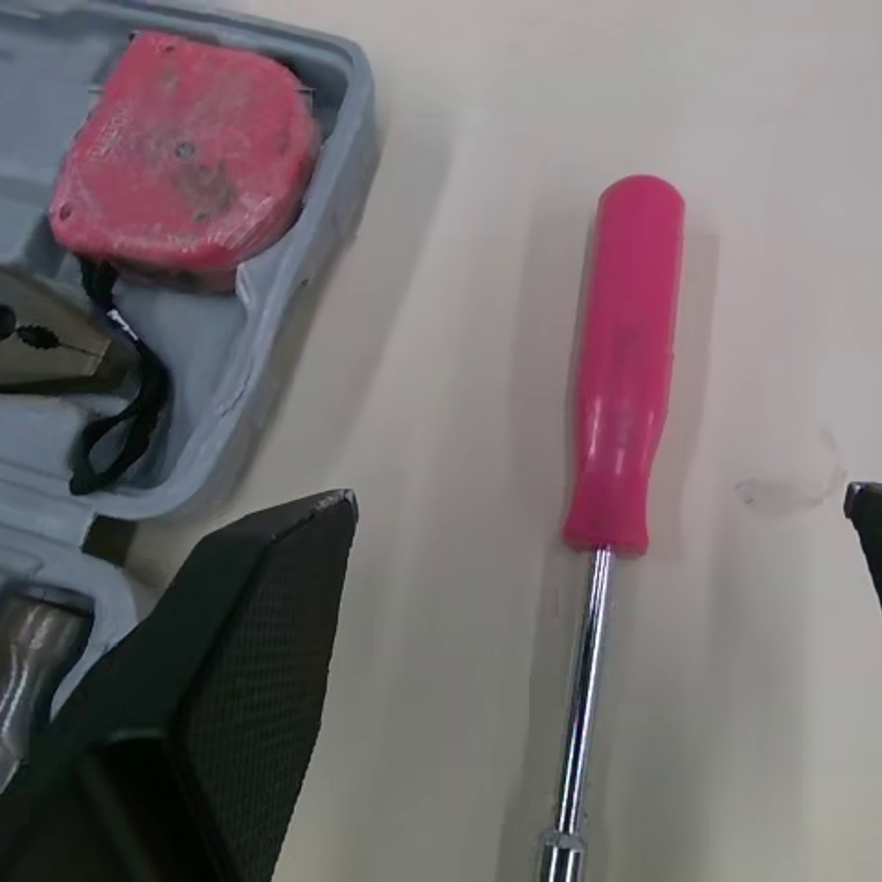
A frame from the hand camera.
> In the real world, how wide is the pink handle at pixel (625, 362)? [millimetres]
It's about 19 millimetres across.
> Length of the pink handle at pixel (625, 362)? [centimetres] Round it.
I'd guess 8 centimetres.
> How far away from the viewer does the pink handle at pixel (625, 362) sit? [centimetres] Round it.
I'd estimate 15 centimetres.
